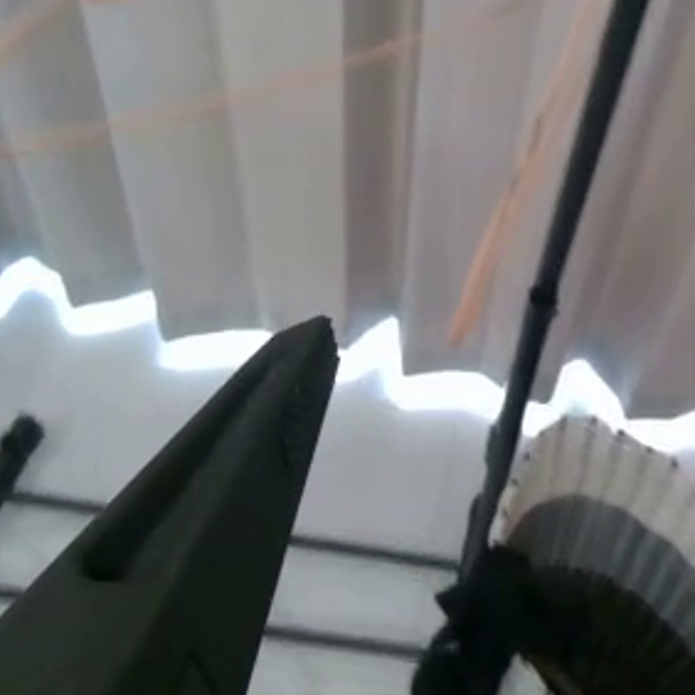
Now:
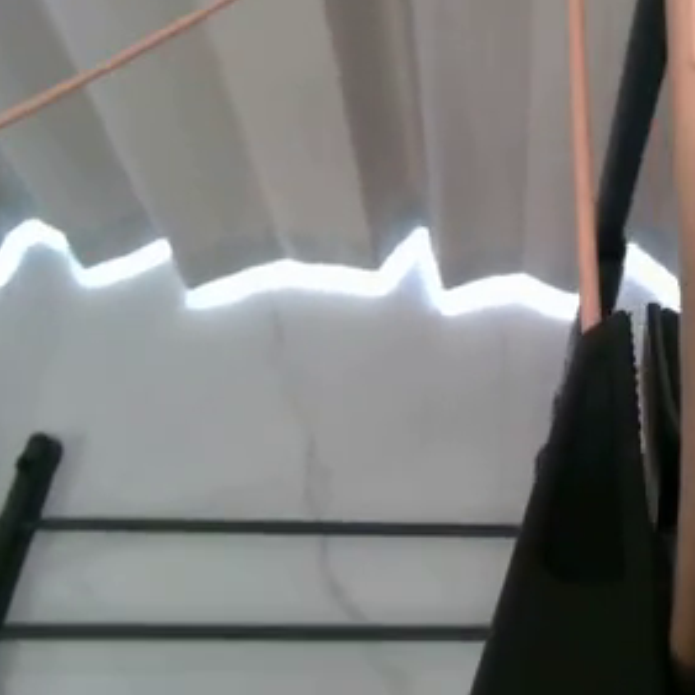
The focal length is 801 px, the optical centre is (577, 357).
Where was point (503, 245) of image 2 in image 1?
[465, 343]
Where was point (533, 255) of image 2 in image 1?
[491, 357]
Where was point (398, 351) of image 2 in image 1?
[351, 426]
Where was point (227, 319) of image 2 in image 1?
[196, 379]
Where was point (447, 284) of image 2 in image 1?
[407, 371]
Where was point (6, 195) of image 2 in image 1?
[14, 231]
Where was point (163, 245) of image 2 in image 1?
[149, 297]
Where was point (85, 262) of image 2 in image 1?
[75, 302]
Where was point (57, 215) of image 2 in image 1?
[59, 254]
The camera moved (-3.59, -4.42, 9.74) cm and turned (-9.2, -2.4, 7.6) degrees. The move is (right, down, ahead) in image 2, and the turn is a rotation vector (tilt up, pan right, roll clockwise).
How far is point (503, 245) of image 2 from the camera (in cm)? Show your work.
In image 1: (465, 343)
Lens distortion: small
Without the rotation = (465, 343) rotated by (9.2, 2.4, -7.6) degrees = (488, 227)
Parallax in y = 227 - 245 = -18 px
Pixels from centre = 227 - 357 = -130 px
Depth = (focal length * move down - pixels from centre * move ahead) / parallax = (801 * (-4.42) - (-130) * 9.74) / (-18) = (-3540.42 - (-1266.2)) / (-18) = -2274.22 / (-18) = 126.3 cm
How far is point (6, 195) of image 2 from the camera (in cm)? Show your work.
In image 1: (14, 231)
Lens distortion: too large to triangulate
Estimated depth ~ 117.9 cm
